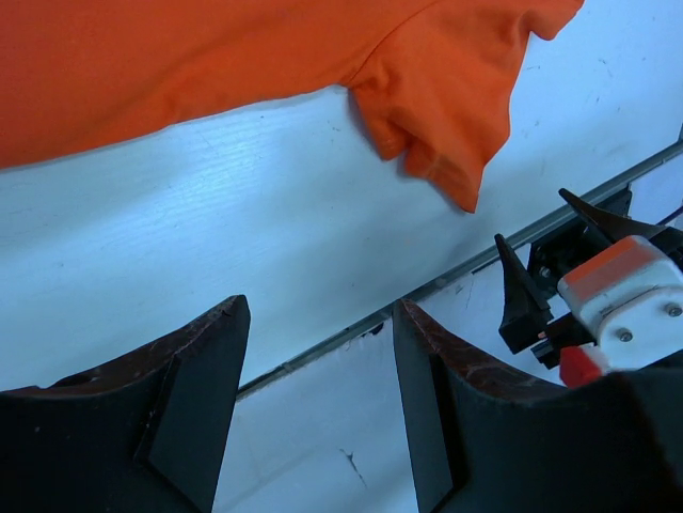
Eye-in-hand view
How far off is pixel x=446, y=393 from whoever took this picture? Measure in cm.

7.7 centimetres.

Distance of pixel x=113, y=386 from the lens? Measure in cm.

7.1 centimetres.

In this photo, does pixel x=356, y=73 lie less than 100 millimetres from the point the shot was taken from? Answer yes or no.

No.

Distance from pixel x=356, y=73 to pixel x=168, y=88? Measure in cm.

10.9 centimetres.

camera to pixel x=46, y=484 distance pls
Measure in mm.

53 millimetres.

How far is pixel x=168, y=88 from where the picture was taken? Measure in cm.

20.0 centimetres.

